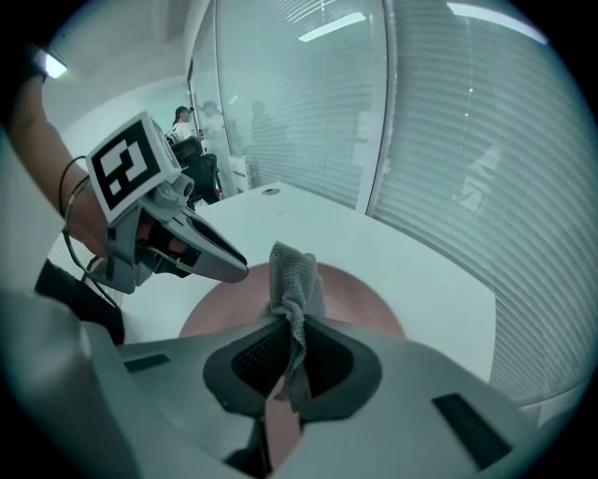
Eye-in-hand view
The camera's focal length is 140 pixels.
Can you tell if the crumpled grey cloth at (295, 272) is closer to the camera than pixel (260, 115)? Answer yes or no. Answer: yes
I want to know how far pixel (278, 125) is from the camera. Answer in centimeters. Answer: Maybe 44.3 cm.
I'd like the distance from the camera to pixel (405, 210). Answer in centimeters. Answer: Maybe 28.4 cm.
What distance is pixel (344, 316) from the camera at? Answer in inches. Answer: That's 6.2 in.
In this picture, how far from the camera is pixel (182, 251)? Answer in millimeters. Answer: 105 mm or so.
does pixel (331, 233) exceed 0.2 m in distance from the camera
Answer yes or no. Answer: yes
